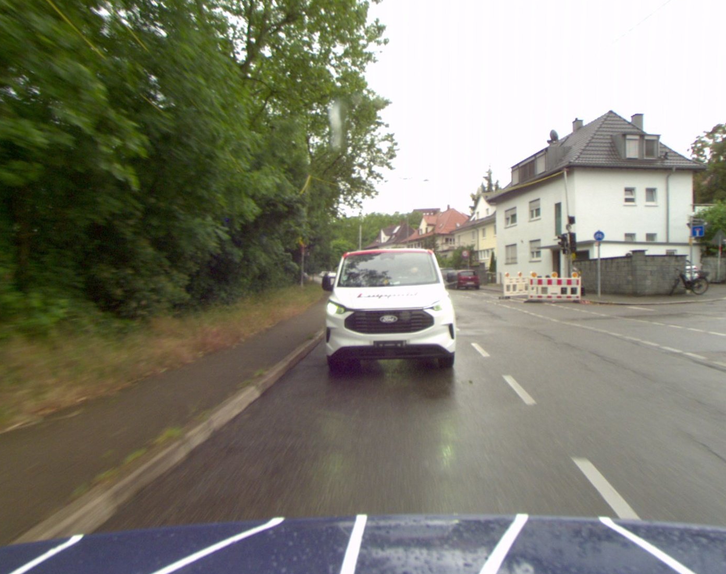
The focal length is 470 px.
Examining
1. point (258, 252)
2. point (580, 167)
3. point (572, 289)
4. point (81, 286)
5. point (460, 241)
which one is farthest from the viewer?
point (460, 241)

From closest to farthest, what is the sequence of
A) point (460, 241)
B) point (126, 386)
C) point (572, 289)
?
point (126, 386) < point (572, 289) < point (460, 241)

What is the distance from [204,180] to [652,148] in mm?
30848

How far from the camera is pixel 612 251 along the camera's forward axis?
26.0 meters

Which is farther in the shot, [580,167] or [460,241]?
[460,241]

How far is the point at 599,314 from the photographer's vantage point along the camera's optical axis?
1594 cm

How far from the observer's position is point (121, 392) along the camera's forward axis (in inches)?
224

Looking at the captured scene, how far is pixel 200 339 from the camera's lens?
8352mm

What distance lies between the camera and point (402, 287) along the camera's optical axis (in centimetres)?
799

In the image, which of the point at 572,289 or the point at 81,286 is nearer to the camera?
the point at 81,286

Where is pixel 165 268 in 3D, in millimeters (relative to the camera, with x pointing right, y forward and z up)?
(-3779, 9076, 357)

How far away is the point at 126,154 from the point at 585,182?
29.1 metres

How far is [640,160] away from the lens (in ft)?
96.0

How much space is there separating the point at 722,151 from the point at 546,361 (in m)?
84.2

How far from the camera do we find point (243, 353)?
8.82 meters

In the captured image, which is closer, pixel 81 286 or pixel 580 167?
pixel 81 286

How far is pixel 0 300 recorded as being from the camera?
228 inches

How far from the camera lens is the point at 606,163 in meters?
28.9

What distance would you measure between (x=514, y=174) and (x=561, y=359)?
107 feet

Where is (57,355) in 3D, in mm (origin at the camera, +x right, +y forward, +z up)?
(-4106, 6381, -917)

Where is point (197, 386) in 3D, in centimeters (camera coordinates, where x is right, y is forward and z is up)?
(-220, 632, -132)

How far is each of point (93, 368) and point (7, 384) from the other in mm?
1027

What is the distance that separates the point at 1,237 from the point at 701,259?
31.2m
